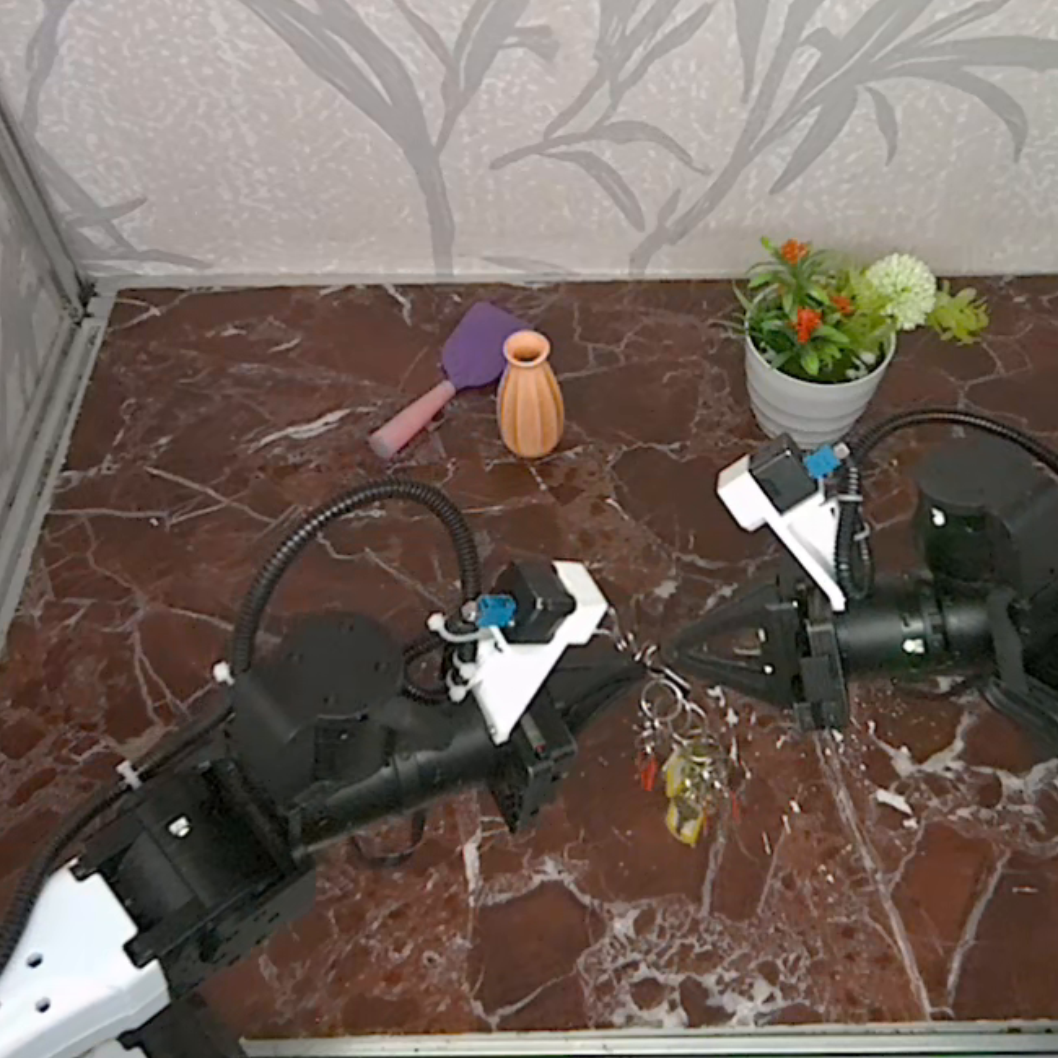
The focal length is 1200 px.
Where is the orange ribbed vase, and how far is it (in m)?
(531, 410), 1.034 m
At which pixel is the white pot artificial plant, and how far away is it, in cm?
(817, 336), 98.9 cm
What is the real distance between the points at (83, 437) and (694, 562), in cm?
57.7
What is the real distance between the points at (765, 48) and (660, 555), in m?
0.459
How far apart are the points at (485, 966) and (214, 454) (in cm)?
51.9
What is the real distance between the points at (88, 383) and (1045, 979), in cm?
95.9
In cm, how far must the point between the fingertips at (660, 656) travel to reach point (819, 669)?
9.9
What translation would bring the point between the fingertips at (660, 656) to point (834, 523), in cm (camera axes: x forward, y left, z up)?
-3.9, -9.1, 8.0
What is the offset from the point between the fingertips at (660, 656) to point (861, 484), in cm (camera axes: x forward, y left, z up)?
-4.1, -10.5, 10.1
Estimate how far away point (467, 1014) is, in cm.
80.1
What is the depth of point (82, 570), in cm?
102.1
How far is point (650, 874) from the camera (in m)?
0.859
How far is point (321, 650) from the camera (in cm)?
53.3
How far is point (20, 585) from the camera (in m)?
1.023
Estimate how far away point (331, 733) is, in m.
0.518
